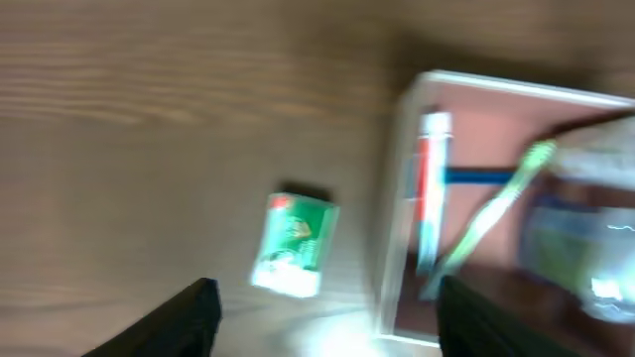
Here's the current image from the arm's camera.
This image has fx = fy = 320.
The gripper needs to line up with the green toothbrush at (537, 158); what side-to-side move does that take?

8.1 inches right

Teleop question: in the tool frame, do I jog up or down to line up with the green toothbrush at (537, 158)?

down

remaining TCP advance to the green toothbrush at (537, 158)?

8.3 inches

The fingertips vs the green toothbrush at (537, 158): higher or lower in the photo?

lower

